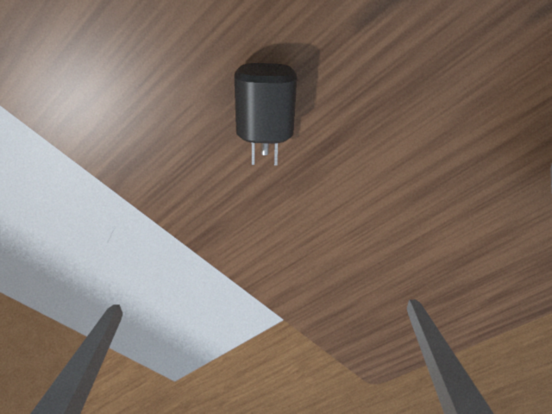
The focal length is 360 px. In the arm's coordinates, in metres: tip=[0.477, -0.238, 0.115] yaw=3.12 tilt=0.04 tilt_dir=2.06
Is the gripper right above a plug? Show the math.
Plug: at (265, 104)
Where the gripper would land: (266, 138)
Gap right in the picture ≈ 0.001 m
Gap up in the picture ≈ 0.018 m
Picture right, in the arm's axes = (cos(yaw), sin(yaw)) = (cos(3.12), sin(3.12)) = (-1.000, 0.022)
Picture up, in the arm's axes = (-sin(yaw), cos(yaw)) = (-0.022, -1.000)
Move = gap right * picture right + gap up * picture up = 0.001 * (-1.000, 0.022) + 0.018 * (-0.022, -1.000) = (-0.001, -0.018) m
New position = tip + move = (0.477, -0.238) + (-0.001, -0.018) = (0.476, -0.256) m
Distance to move = sqrt((-0.001)^2 + (-0.018)^2) = 0.018 m
Lined up (within 0.02 m)? 0.018 < 0.02, so yes
